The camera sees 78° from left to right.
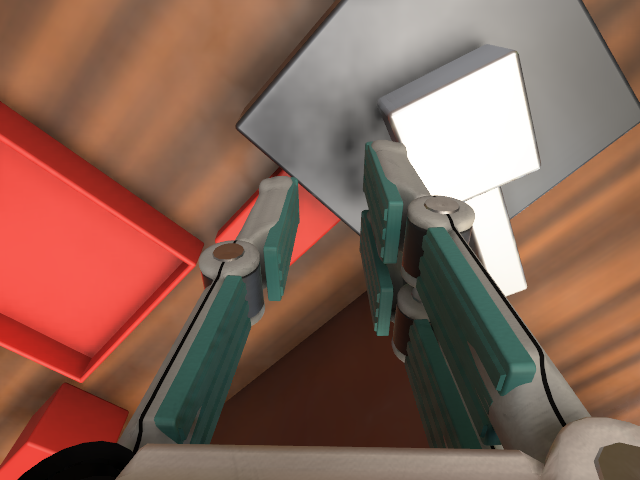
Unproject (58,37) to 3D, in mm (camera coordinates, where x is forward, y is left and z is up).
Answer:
(163, 109, 84)

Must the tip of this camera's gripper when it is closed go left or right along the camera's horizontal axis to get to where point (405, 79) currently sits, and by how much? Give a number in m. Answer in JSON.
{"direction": "right", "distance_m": 0.029}

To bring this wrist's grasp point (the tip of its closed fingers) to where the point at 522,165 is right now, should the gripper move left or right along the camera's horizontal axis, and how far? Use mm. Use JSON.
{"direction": "right", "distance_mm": 69}

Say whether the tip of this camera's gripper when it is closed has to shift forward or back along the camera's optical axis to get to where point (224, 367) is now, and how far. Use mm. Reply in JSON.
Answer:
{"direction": "back", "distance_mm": 51}

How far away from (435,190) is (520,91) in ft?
0.134

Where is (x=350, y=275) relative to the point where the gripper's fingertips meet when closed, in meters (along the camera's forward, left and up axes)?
(0.102, -0.015, -0.027)

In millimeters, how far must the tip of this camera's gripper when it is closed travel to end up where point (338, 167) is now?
44

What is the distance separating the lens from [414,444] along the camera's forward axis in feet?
0.493

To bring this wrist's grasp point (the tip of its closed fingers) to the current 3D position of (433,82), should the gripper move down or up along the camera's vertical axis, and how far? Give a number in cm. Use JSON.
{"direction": "up", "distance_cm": 4.7}

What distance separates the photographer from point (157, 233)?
7.58 inches

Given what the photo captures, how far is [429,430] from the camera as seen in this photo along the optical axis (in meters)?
0.085

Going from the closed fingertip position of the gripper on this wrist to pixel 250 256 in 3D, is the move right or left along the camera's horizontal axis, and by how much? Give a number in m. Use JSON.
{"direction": "left", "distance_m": 0.020}

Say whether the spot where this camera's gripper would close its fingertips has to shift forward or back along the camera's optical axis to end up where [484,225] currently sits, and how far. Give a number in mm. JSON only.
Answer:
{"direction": "forward", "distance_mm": 26}

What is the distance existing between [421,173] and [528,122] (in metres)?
0.038

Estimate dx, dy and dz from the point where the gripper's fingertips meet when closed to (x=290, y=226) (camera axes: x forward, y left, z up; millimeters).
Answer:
(-5, 13, -1)

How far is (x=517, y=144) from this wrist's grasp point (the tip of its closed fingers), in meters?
0.071

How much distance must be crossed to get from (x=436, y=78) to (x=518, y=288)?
99mm

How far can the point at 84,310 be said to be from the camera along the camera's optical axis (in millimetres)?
232

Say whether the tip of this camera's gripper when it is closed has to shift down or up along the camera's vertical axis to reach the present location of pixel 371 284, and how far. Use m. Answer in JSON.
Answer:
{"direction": "down", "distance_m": 0.019}

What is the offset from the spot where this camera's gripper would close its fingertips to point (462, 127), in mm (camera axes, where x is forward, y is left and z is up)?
(2, -44, 32)
